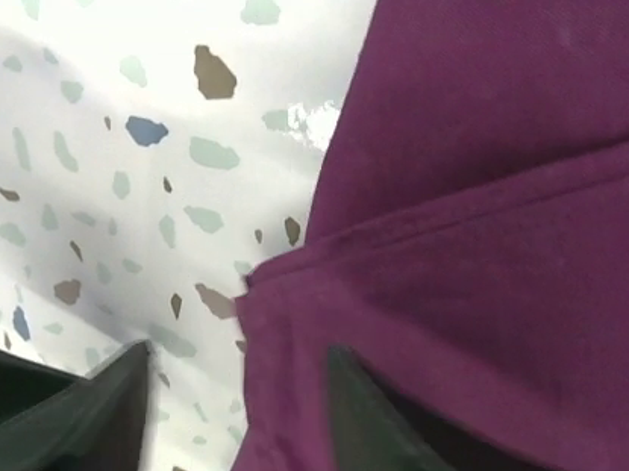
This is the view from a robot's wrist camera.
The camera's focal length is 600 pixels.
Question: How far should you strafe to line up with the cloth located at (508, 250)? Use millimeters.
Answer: right by 69 mm

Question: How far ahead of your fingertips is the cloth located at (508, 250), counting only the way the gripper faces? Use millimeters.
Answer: about 22 mm

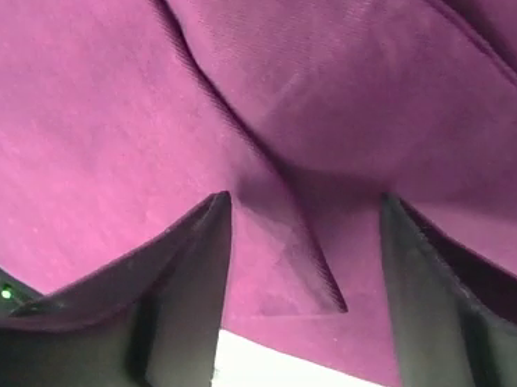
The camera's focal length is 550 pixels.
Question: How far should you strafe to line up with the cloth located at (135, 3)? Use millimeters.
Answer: left by 45 mm

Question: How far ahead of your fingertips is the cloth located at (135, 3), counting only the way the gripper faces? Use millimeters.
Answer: about 39 mm

